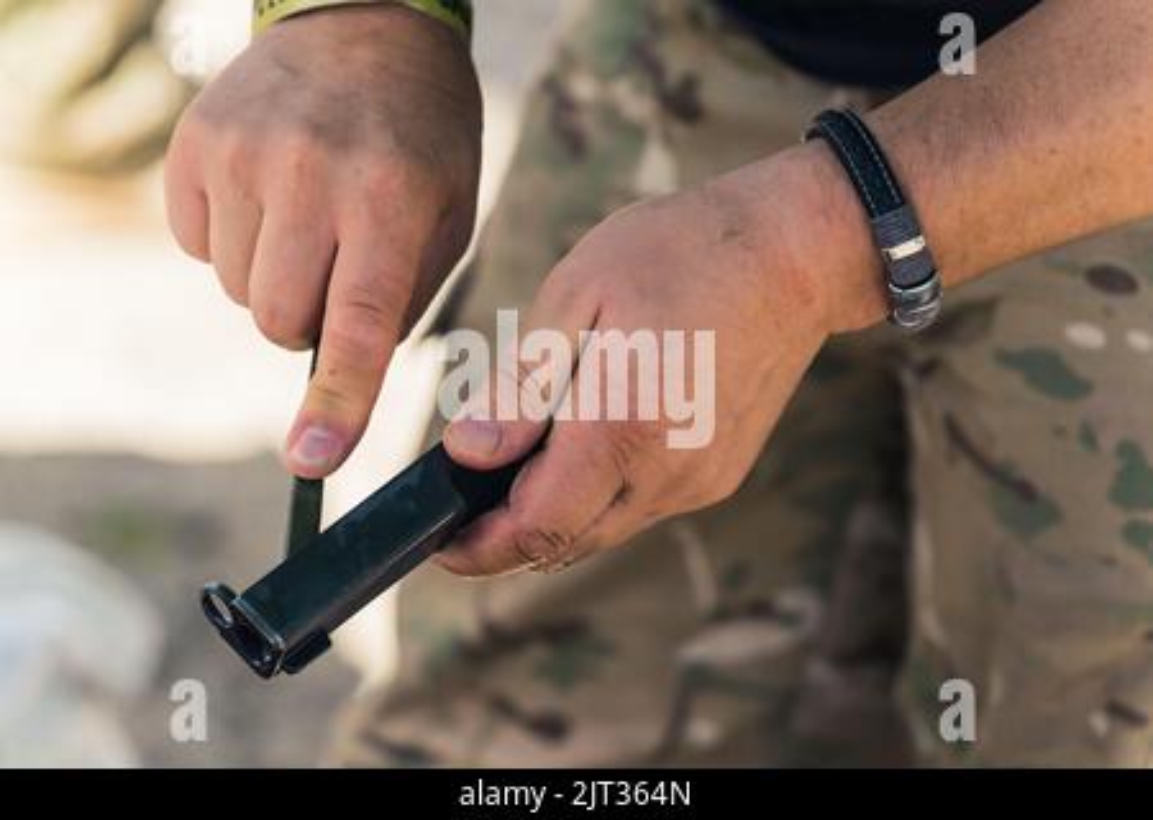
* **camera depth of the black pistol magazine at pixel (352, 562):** 97.1 cm
